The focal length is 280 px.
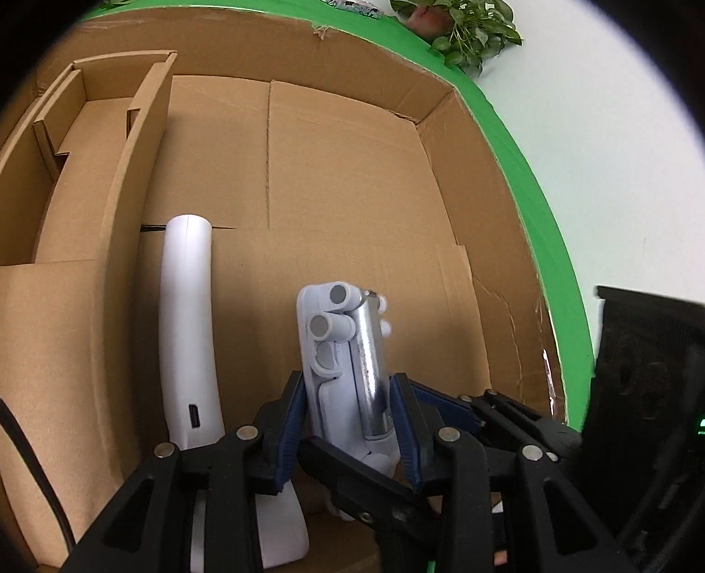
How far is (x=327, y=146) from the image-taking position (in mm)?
216

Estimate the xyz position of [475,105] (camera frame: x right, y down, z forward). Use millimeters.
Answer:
(301, -452, 552)

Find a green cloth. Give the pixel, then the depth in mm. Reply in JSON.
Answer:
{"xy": [532, 193], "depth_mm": 501}

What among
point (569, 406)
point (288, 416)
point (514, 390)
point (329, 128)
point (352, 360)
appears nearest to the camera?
point (288, 416)

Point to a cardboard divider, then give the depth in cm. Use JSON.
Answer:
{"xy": [131, 215], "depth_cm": 10.1}

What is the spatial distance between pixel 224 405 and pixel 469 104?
2.370ft

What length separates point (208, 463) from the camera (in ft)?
0.197

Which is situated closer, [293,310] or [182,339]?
[182,339]

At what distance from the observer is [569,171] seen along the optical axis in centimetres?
49.4

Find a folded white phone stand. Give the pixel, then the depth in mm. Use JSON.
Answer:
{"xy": [334, 354], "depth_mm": 109}

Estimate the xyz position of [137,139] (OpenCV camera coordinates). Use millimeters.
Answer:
(-92, -66, 84)

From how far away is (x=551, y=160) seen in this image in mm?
534

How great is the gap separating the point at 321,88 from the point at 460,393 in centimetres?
31.2

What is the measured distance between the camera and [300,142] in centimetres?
20.4

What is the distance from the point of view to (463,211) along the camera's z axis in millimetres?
248

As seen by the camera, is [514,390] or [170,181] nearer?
[170,181]

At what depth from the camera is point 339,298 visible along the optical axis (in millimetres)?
117

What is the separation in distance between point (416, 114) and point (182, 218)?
0.286m

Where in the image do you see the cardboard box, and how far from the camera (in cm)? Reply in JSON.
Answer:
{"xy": [347, 169], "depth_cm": 21.8}

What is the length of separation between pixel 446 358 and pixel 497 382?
0.059m

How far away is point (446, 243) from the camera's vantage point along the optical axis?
9.68 inches
